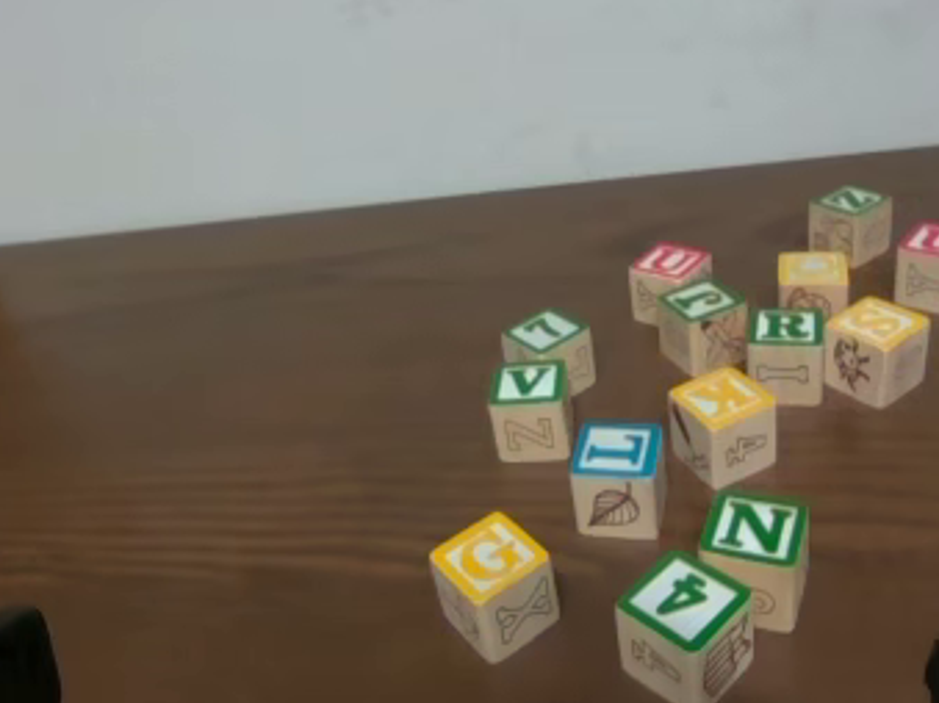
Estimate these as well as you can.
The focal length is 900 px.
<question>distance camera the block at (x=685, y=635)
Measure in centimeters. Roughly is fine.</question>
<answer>26 cm</answer>
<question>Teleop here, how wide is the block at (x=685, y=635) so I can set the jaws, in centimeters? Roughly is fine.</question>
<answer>4 cm</answer>
